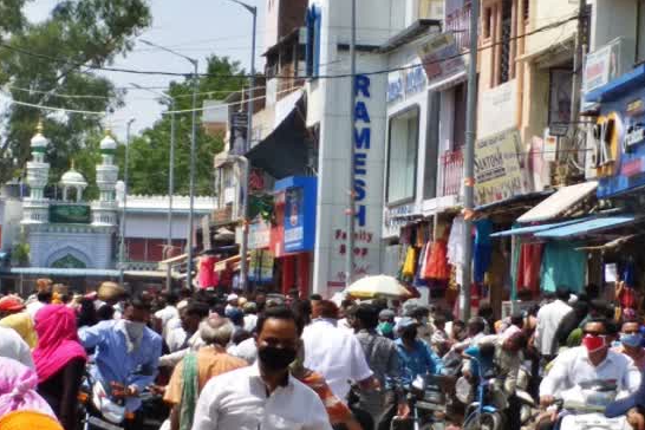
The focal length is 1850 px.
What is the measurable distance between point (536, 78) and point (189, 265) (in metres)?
39.4

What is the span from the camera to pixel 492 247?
105ft

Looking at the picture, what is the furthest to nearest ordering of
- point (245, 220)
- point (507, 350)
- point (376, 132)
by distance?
point (245, 220)
point (376, 132)
point (507, 350)

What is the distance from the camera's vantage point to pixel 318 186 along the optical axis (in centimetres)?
5019

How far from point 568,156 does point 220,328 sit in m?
17.5

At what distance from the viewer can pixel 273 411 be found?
769 cm

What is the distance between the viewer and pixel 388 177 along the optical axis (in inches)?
1713

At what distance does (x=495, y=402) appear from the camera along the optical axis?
20.4 meters

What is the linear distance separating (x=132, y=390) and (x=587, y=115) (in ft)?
44.3

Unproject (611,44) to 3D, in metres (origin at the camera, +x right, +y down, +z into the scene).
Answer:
(3.88, -2.30, 24.95)

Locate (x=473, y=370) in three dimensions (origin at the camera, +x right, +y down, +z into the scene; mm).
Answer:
(1708, 1761, 21016)

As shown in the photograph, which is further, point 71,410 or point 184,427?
point 71,410

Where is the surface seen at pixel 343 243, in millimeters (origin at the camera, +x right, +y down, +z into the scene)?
(546, 765, 48969)

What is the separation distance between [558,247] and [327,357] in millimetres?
13354

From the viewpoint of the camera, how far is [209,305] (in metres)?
18.1

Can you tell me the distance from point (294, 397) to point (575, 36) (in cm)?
2111

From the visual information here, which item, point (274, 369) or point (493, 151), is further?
point (493, 151)

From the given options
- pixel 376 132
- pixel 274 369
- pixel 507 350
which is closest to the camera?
pixel 274 369

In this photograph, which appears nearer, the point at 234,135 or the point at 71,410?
the point at 71,410

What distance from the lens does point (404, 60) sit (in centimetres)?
4437

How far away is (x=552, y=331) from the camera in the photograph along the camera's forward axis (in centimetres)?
2137

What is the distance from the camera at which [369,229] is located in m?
46.6

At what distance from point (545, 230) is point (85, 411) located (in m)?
11.6
